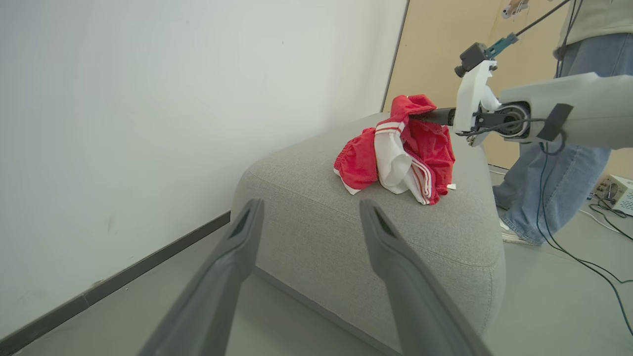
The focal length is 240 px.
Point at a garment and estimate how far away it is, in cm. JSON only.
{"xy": [398, 155], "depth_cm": 41.5}
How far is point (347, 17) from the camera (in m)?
1.174
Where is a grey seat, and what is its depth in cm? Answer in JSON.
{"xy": [313, 260], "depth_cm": 48.0}
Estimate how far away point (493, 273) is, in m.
0.379
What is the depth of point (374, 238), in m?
0.084
